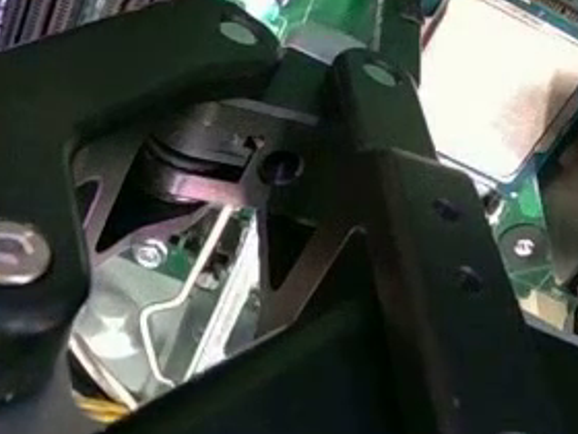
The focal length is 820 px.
Looking at the spot at (279, 106) and the spot at (366, 286), the one further back is the spot at (279, 106).
Taking depth into account, the spot at (325, 182) and the spot at (374, 383) are 3.7 centimeters apart.
The image puts the spot at (374, 383) at a depth of 7.4 centimeters.
